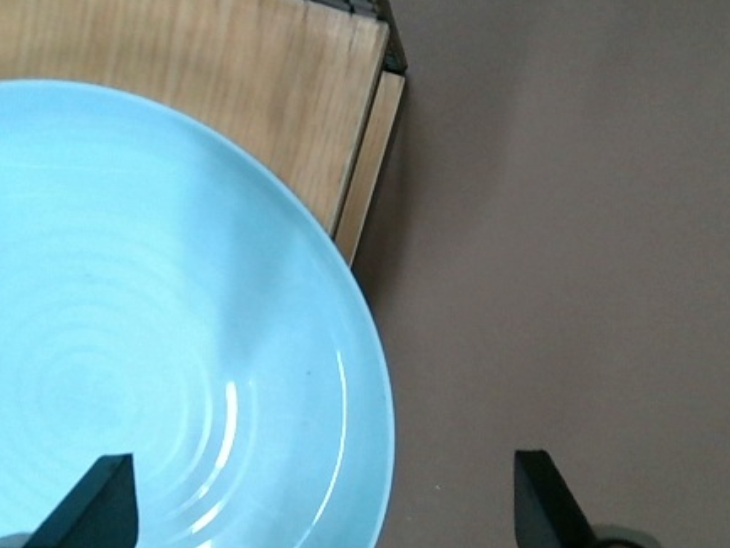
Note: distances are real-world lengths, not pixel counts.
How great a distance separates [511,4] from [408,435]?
0.231 metres

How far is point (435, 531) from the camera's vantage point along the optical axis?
37.5 centimetres

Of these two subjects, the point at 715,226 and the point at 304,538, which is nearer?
the point at 304,538

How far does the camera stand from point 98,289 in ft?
0.606

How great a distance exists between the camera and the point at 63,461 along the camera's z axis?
0.653 feet

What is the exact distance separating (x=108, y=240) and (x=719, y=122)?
28.6cm

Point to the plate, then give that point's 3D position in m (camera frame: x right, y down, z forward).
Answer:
(46, 326), at (-0.092, 0.015, 0.189)

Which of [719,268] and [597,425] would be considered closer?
[719,268]

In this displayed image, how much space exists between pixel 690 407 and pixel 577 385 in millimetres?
60

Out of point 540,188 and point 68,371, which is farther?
point 540,188

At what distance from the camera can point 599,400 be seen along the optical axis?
34.9 cm

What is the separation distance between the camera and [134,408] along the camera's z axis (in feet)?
0.632

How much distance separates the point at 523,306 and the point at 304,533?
0.189m

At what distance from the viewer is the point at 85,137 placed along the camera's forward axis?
16.7 centimetres

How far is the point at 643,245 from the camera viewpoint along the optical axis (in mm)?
329

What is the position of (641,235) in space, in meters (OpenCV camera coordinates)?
(0.140, -0.020, 0.328)

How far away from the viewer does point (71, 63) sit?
0.574 feet

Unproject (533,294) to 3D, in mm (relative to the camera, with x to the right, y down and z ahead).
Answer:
(88, 10, 340)
